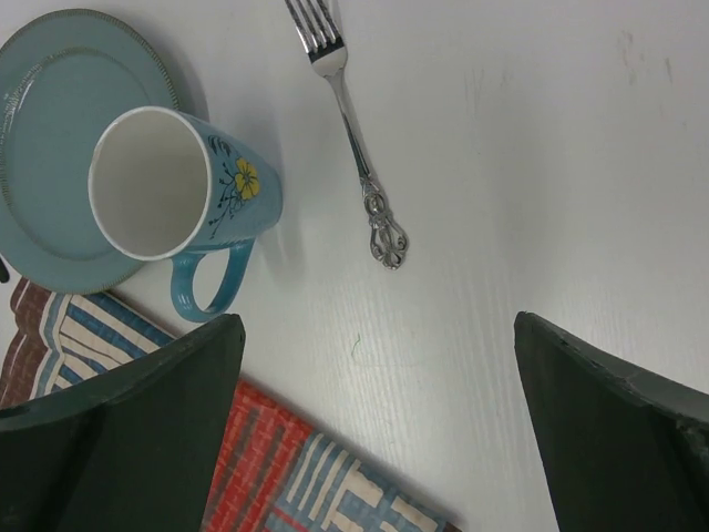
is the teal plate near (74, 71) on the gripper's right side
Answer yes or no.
no
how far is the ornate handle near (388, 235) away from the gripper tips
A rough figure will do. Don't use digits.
one hundred seventy-seven millimetres
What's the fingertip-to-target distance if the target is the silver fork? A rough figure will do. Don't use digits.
two hundred forty-eight millimetres
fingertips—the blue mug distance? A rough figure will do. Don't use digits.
two hundred thirty-two millimetres
